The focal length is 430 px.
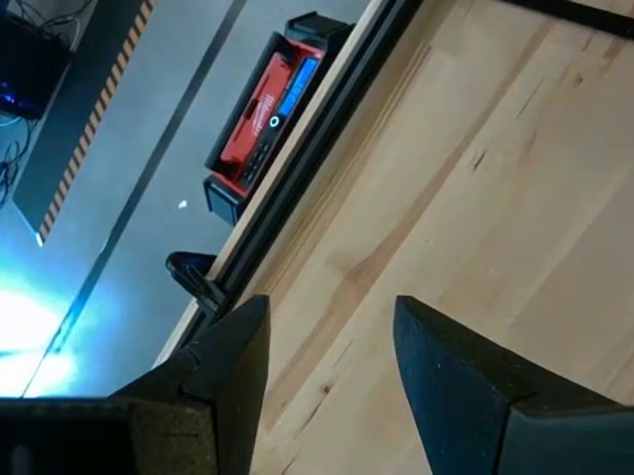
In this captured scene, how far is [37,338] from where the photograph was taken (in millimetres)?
2095

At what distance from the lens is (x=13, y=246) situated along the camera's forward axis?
232.7 centimetres

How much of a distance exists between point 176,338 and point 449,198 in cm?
26.7

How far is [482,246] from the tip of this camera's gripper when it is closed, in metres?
0.203

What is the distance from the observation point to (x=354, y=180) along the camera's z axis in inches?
13.36

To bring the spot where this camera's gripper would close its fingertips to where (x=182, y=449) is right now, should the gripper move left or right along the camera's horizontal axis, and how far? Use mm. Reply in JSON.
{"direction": "left", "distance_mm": 19}

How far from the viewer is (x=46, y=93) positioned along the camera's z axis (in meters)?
2.330

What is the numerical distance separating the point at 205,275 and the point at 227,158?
26.53 inches

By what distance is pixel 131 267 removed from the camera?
1.790 metres

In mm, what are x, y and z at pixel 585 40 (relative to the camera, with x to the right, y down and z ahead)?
(167, -123, 273)

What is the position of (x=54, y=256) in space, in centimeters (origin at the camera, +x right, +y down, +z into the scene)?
(-133.7, 9.7, 210.9)

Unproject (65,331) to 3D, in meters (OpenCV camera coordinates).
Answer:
(-1.206, 0.452, 1.980)

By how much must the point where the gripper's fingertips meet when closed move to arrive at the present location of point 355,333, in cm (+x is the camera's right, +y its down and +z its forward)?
(2.3, 5.1, 20.9)

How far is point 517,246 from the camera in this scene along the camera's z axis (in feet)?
0.898

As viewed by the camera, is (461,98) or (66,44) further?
(66,44)

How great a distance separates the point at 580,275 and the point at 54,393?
92.03 inches

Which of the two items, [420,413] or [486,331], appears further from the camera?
[486,331]

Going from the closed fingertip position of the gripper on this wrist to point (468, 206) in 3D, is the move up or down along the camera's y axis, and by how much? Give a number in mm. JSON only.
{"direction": "up", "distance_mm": 41}

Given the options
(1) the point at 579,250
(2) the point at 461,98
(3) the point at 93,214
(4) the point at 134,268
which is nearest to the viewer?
(1) the point at 579,250

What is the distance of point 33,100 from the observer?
2.302 meters

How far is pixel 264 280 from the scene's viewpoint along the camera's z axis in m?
0.367

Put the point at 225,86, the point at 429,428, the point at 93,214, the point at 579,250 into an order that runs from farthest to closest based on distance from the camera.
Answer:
the point at 93,214, the point at 225,86, the point at 579,250, the point at 429,428

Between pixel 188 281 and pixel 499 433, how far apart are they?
13.04 inches

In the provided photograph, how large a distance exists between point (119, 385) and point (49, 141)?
4.725 ft

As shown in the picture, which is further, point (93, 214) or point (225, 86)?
point (93, 214)

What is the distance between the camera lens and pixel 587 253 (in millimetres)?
255

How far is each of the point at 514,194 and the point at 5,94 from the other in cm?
273.8
